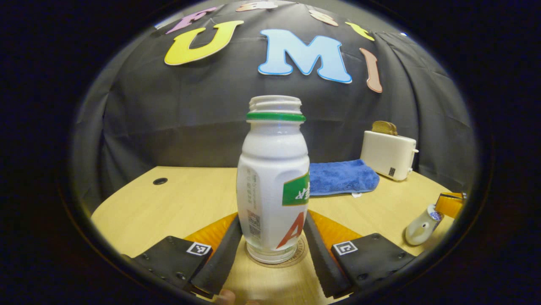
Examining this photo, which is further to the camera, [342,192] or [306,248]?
[342,192]

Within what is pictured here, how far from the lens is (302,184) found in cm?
8.4

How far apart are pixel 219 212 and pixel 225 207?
2.2 centimetres

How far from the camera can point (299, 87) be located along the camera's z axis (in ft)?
1.336

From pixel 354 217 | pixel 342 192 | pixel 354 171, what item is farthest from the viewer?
pixel 354 171

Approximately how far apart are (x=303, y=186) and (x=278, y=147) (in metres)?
0.033

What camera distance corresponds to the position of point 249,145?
85 millimetres

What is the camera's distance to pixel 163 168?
45.0 cm

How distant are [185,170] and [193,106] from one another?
10.88 inches

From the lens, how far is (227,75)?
0.371m

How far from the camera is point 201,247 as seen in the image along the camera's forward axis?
6.4 cm

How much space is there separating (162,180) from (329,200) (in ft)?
1.718

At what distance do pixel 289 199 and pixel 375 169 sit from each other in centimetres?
50.3

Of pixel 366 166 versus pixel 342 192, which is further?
pixel 366 166

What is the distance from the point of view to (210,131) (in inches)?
16.79

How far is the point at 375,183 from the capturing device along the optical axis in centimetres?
29.9

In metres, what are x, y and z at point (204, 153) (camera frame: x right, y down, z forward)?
(-0.248, -0.005, 0.453)

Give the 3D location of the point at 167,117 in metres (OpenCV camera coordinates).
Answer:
(-0.407, -0.166, 0.387)

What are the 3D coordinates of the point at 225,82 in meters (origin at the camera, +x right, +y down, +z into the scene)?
(-0.158, -0.279, 0.379)

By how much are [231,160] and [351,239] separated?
0.453 m

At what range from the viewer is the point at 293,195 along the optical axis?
8.3 cm

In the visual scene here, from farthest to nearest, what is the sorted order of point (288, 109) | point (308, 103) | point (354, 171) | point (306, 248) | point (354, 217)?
point (308, 103) → point (354, 171) → point (354, 217) → point (306, 248) → point (288, 109)

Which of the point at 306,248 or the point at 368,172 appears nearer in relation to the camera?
the point at 306,248
